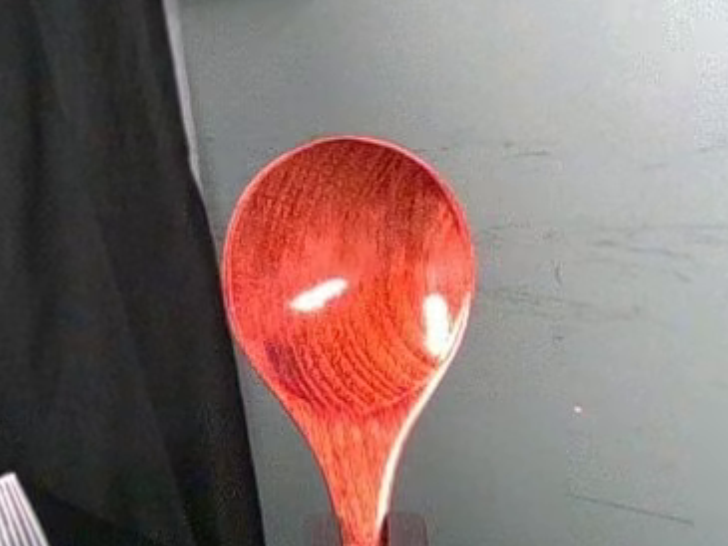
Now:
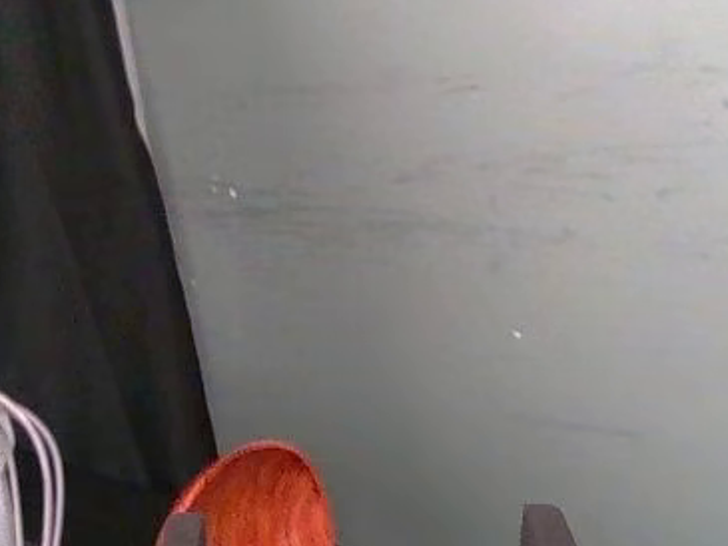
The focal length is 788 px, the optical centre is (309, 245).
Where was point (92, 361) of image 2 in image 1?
[137, 405]
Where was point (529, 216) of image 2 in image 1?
[595, 289]
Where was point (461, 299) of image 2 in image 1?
[519, 369]
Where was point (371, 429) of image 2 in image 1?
[419, 492]
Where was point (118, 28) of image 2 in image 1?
[176, 73]
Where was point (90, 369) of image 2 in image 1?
[135, 413]
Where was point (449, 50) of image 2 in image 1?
[517, 114]
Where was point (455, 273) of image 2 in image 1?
[514, 342]
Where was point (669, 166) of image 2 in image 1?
out of view
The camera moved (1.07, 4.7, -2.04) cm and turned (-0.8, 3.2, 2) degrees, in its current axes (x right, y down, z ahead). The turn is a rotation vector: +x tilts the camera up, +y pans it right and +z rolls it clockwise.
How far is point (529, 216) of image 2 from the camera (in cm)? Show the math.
Same point in image 1: (595, 289)
Lens distortion: small
Without the rotation = (595, 289) rotated by (0.8, -3.2, -2) degrees = (547, 268)
Shift in y = 268 - 216 = 52 px
Pixels from centre = 268 - 245 = 23 px
Depth = (focal length * move down - pixels from centre * move ahead) / shift = (788 * 4.7 - 23 * (-2.04)) / 52 = (3703.6 - (-46.92)) / 52 = 3750.52 / 52 = 72.1 cm
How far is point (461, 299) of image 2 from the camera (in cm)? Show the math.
Same point in image 1: (519, 369)
Lens distortion: small
Without the rotation = (519, 369) rotated by (0.8, -3.2, -2) degrees = (476, 350)
Shift in y = 350 - 299 = 51 px
Pixels from centre = 350 - 245 = 105 px
Depth = (focal length * move down - pixels from centre * move ahead) / shift = (788 * 4.7 - 105 * (-2.04)) / 51 = (3703.6 - (-214.2)) / 51 = 3917.8 / 51 = 76.8 cm
